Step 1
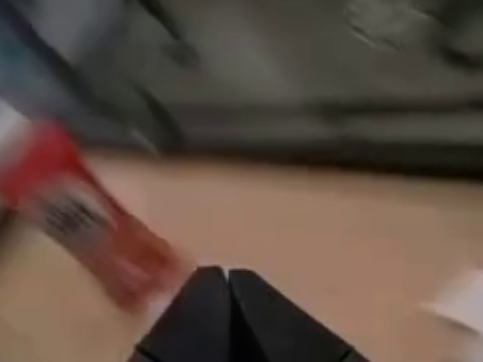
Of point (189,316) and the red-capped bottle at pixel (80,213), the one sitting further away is the red-capped bottle at pixel (80,213).
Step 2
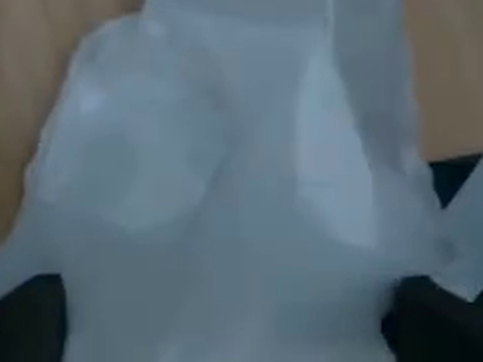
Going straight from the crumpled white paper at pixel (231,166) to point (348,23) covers 3 centimetres.
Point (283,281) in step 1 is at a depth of 48 centimetres.
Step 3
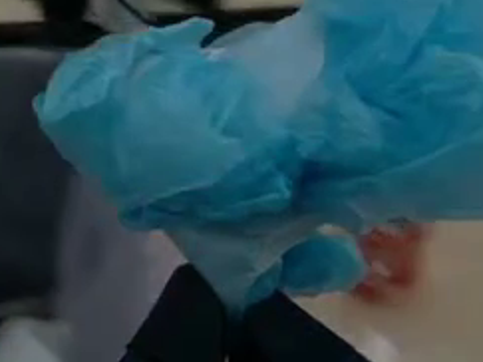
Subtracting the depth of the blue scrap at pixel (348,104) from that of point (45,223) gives 25 centimetres.
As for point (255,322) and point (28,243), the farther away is point (28,243).
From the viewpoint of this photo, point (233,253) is 10 centimetres away.
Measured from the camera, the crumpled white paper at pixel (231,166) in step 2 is 11 centimetres away.
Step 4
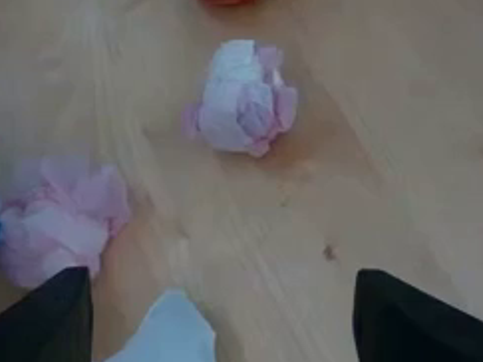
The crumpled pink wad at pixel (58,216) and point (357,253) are 14 centimetres apart.
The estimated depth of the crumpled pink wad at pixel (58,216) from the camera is 30 centimetres.
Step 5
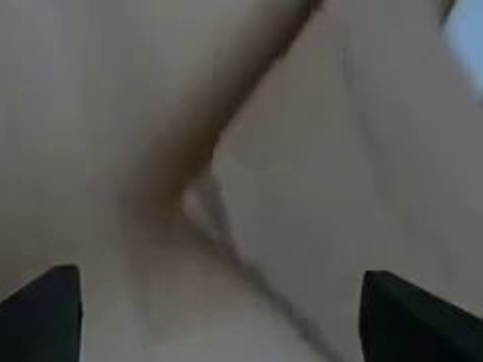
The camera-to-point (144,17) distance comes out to 13 centimetres.
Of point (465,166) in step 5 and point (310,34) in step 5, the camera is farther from point (465,166) in step 5.
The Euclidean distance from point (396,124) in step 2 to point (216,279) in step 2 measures 4 centimetres.
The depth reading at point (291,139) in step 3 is 9 centimetres.
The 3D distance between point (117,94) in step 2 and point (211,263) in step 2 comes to 3 centimetres.
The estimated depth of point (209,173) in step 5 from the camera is 14 centimetres.
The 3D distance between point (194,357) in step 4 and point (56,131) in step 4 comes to 18 centimetres.
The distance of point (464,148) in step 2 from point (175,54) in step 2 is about 5 centimetres.
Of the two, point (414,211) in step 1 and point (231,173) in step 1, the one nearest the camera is point (414,211) in step 1.
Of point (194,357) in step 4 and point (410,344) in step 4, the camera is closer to point (410,344) in step 4.
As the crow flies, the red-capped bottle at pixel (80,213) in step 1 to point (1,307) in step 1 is 25 centimetres.
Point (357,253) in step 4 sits 29 centimetres from the camera.
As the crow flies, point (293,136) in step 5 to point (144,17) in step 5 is 5 centimetres.
